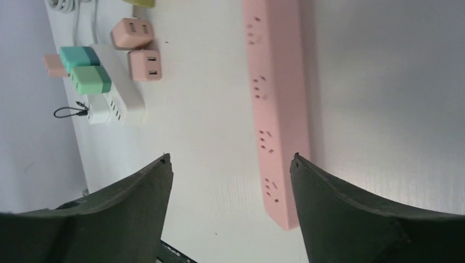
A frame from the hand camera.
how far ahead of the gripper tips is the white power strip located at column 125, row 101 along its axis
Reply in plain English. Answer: The white power strip located at column 125, row 101 is 7.2 in ahead.
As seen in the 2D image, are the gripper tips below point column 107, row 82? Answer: Yes.
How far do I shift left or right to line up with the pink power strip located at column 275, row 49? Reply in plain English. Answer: For the pink power strip located at column 275, row 49: 1.2 in to the right.
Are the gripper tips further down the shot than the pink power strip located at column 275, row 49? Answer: Yes.
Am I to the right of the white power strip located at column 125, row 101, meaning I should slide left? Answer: yes
